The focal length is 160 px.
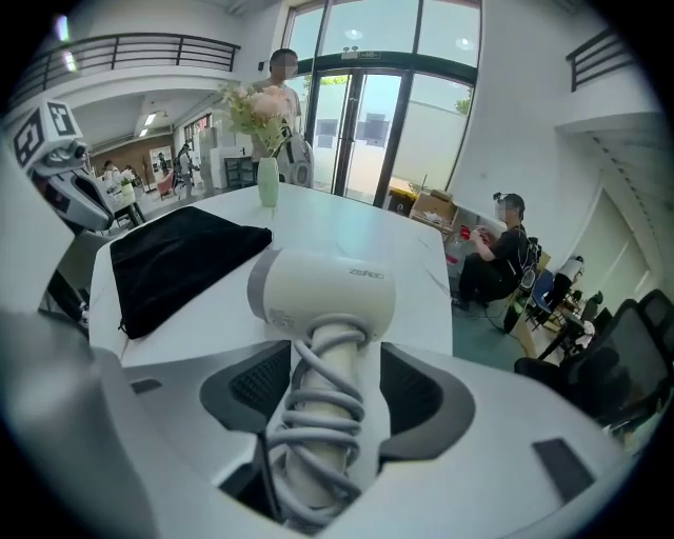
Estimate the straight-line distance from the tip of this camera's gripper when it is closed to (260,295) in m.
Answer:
0.06

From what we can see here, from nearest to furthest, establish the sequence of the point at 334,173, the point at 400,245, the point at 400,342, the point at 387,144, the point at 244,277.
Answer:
the point at 400,342
the point at 244,277
the point at 400,245
the point at 387,144
the point at 334,173

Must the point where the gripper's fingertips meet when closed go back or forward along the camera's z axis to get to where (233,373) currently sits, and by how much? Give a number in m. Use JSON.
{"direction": "back", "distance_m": 0.048}

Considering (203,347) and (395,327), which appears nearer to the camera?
(203,347)

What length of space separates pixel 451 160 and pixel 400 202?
1041 millimetres

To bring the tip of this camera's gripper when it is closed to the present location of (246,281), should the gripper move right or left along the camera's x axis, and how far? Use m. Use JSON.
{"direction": "left", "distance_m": 0.106}

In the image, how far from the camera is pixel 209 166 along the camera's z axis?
2994 millimetres

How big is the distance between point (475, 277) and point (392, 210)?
4.987 feet

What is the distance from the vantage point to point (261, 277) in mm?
121

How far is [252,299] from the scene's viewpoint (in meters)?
0.12

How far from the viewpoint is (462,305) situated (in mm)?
1270

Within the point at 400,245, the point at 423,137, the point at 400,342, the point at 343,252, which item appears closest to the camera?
the point at 400,342

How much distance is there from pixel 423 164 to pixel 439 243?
8.118 feet

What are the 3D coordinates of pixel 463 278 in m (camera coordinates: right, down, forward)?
(1.237, 0.132, 1.270)

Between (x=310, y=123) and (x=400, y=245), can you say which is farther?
(x=310, y=123)

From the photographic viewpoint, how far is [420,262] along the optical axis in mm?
286

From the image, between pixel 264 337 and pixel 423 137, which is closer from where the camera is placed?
pixel 264 337

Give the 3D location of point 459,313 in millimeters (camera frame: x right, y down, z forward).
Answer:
(1166, 452, 1221)

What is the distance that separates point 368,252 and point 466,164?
99.00 inches

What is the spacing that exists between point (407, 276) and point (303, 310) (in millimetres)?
193

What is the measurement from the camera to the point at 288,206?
41.7 cm

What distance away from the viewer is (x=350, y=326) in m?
0.12

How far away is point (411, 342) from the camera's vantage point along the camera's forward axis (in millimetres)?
155

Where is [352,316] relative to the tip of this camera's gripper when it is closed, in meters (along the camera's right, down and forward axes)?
(0.021, -0.015, 0.008)

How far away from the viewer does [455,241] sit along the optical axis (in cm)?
144.4

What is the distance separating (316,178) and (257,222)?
10.365 ft

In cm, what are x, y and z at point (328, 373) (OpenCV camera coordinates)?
(-0.4, 6.8, 8.8)
